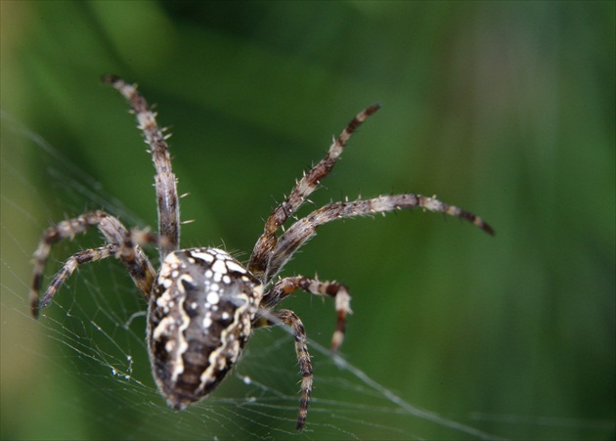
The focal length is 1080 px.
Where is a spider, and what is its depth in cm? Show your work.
Pixel: (214, 279)
Endpoints: (30, 302), (488, 228)
Size in the image = √((488 − 30)² + (302 − 228)²) = 464 px
Physical size ≈ 3.3 cm
Distance = focal length × physical size / size in the image = 1080 × 3.3 / 464 = 7.7 cm
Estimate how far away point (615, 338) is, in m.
0.086
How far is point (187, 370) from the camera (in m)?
0.073
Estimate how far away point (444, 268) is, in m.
0.084
